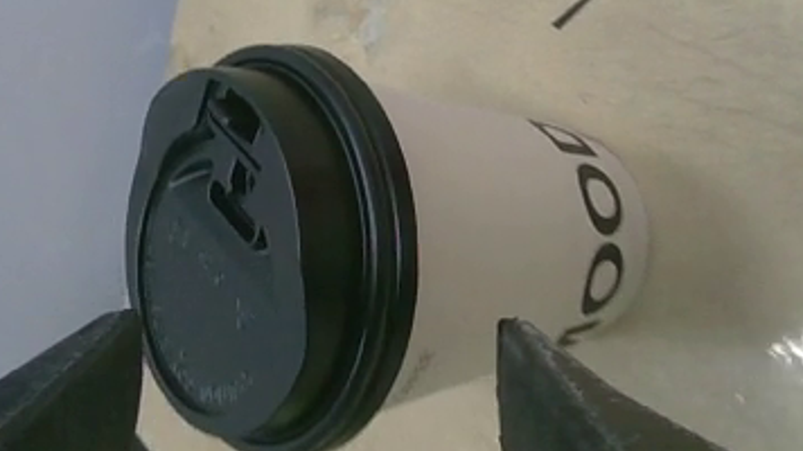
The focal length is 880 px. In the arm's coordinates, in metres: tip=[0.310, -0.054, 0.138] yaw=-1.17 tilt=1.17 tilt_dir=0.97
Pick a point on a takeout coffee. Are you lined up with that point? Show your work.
Takeout coffee: at (395, 244)
Going straight down, the gripper lands at: (415, 332)
Error right in the image: about -0.003 m
Error up in the image: about 0.015 m
Image right, in the arm's axes = (cos(yaw), sin(yaw)) = (cos(-1.17), sin(-1.17)) = (0.390, -0.921)
Image up, in the arm's axes = (-sin(yaw), cos(yaw)) = (0.921, 0.390)
Move = error right * image right + error up * image up = -0.003 * (0.390, -0.921) + 0.015 * (0.921, 0.390) = (0.013, 0.009) m
New position = tip + move = (0.310, -0.054) + (0.013, 0.009) = (0.323, -0.045) m
Distance to move = sqrt(0.013^2 + 0.009^2) = 0.016 m
Lined up (within 0.02 m)? 0.016 < 0.02, so yes
